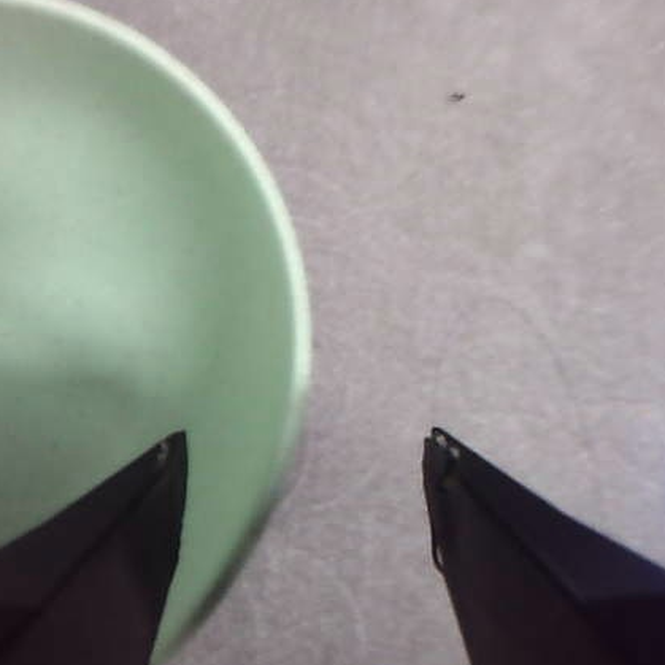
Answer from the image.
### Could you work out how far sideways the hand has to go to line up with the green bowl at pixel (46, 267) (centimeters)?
7.7 cm to the left, more or less.

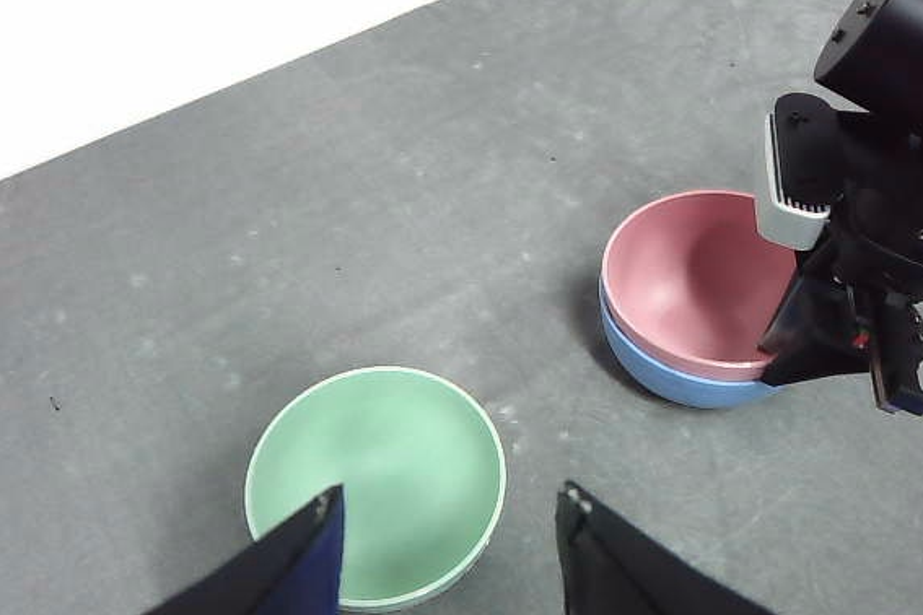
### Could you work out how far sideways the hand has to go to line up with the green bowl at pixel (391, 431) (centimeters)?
4.0 cm to the left, more or less.

